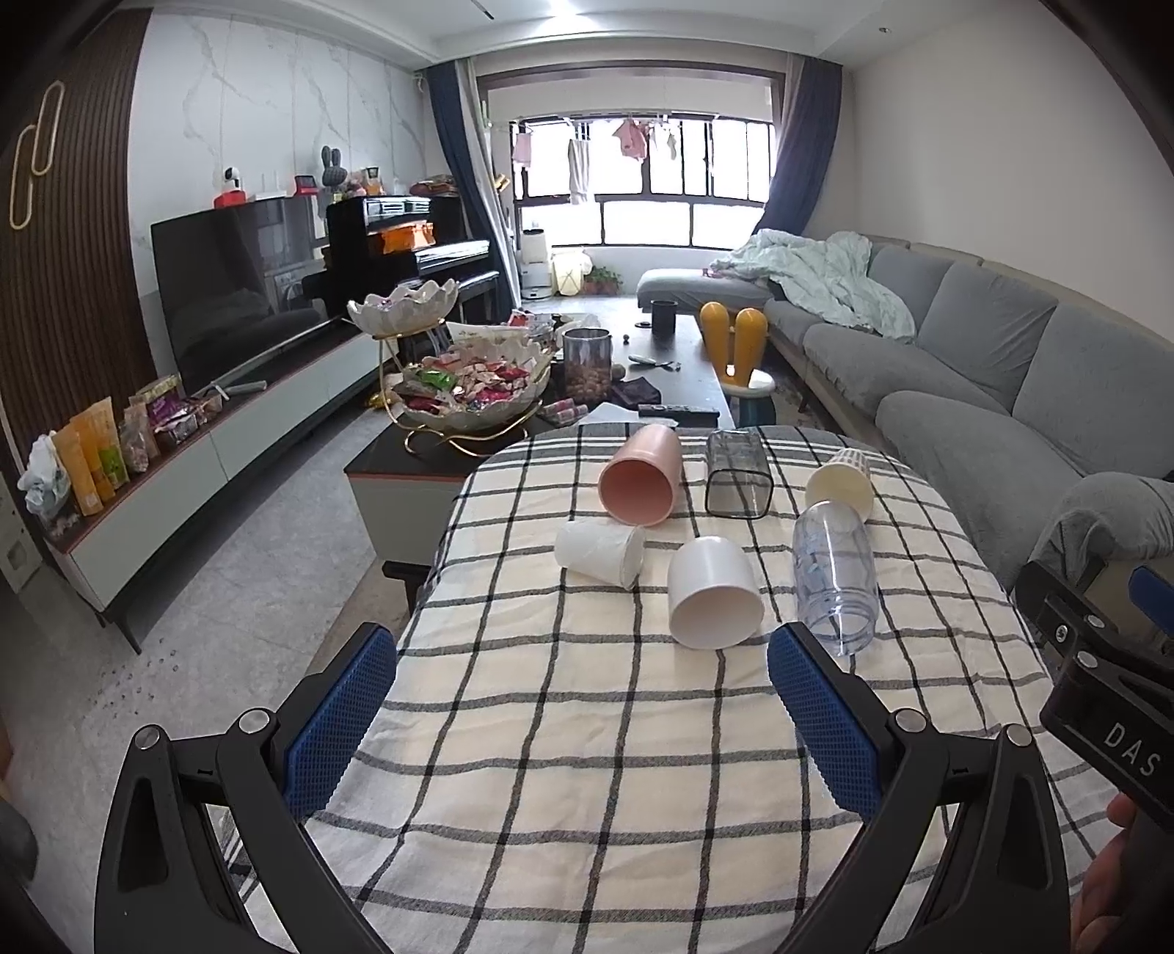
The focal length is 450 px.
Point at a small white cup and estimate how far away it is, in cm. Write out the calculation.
Pixel: (601, 553)
Edge pixels: (591, 578), (610, 517)
Size in the image = √((610 − 591)² + (578 − 517)²) = 64 px
Real size ≈ 5.2 cm
Depth = focal length × real size ÷ size in the image = 450 × 5.2 ÷ 64 = 36.6 cm
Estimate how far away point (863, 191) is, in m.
2.195
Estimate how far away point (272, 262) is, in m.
1.497
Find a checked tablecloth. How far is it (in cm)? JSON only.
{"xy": [587, 770], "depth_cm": 23.9}
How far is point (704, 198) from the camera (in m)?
3.616
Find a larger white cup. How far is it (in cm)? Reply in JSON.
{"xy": [713, 603], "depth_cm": 28.8}
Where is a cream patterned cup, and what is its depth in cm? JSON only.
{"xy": [843, 481], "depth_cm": 38.8}
